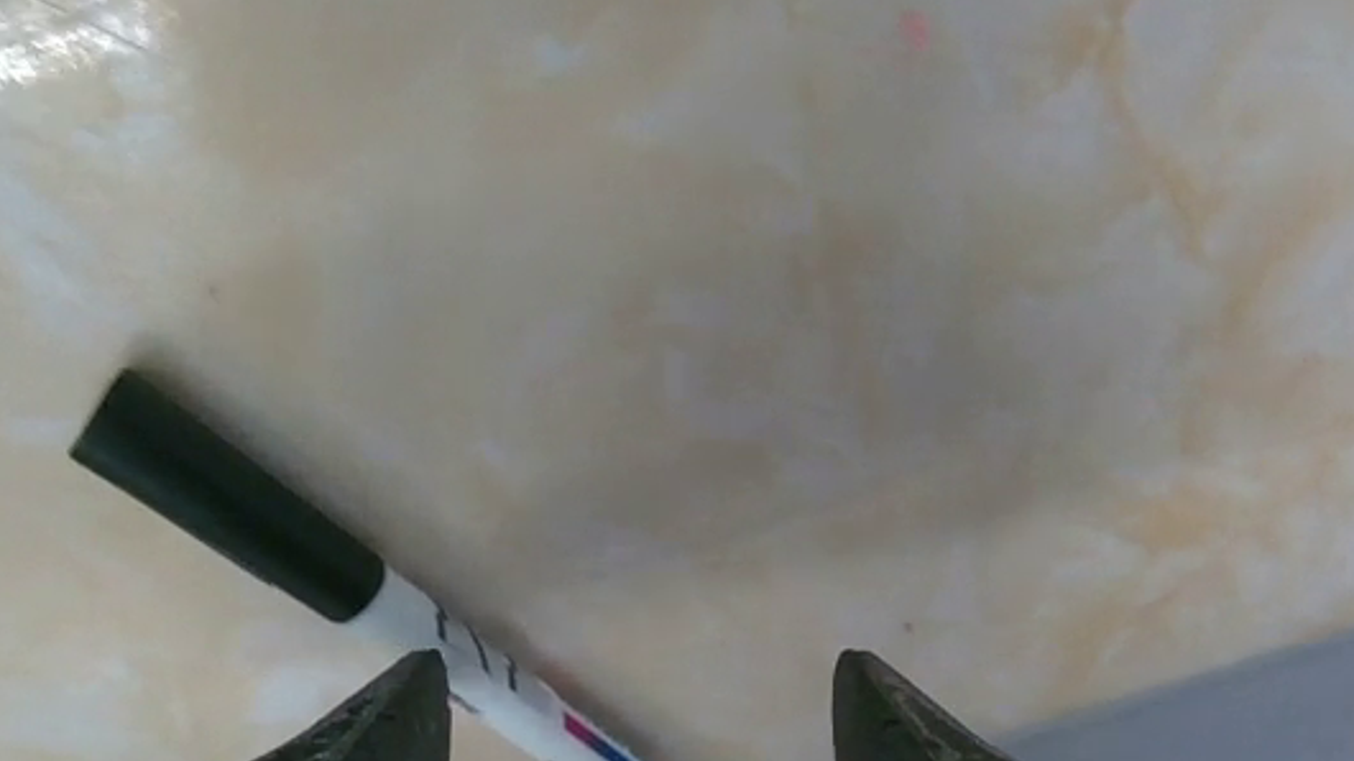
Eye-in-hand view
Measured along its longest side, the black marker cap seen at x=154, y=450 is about 4 centimetres.
